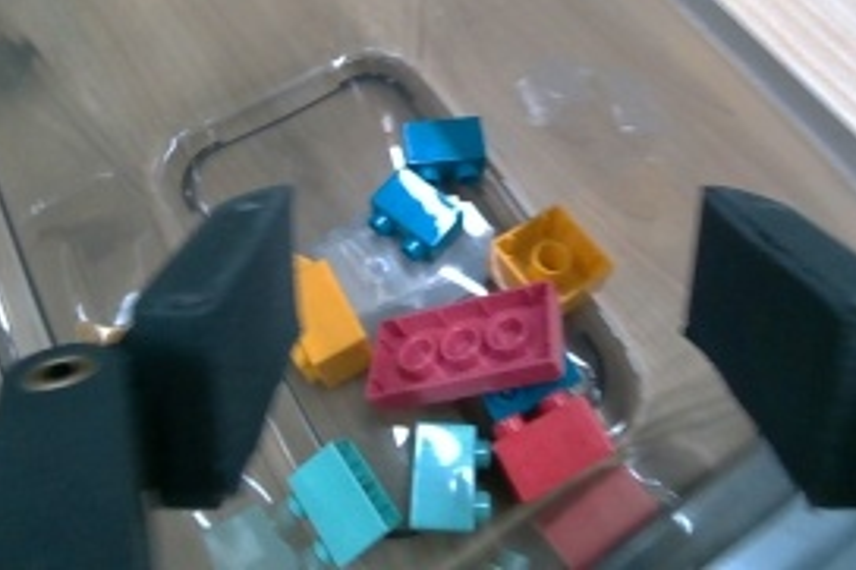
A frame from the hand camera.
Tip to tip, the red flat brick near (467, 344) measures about 6.3 cm.
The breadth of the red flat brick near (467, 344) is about 2.9 cm.
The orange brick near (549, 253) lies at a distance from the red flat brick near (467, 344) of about 4.7 cm.
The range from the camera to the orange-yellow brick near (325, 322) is 23.2 cm.
